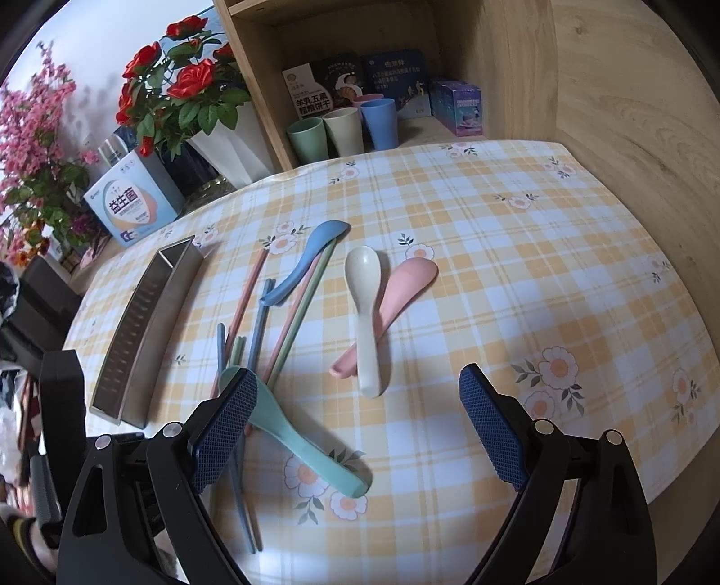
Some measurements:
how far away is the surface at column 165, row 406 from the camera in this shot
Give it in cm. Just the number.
23.9
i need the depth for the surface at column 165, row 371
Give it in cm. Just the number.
26.8
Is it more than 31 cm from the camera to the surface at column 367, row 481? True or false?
False
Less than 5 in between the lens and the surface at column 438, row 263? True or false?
False
